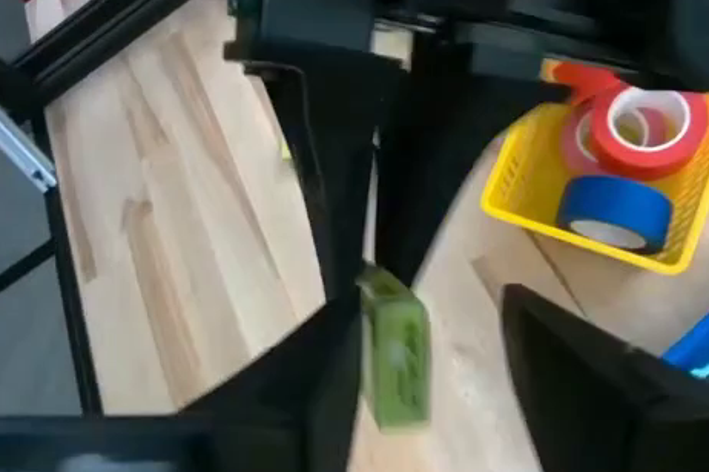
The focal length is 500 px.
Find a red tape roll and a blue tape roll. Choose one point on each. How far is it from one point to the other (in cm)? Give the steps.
Red tape roll: pixel (649, 161), depth ≈ 27.5 cm
Blue tape roll: pixel (616, 212), depth ≈ 26.4 cm
Gap in the image plane ≈ 3.7 cm
Depth gap = 27.5 - 26.4 = 1.1 cm
Total distance = √(gap in the image plane² + depth gap²) = √(3.7² + 1.1²) = 3.9 cm
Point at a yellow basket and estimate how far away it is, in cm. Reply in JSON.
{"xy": [530, 177], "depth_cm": 33.0}
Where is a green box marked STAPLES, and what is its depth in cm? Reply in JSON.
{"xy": [396, 331], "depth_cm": 10.8}
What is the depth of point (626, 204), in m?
0.263
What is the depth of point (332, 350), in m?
0.074
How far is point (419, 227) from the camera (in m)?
0.137
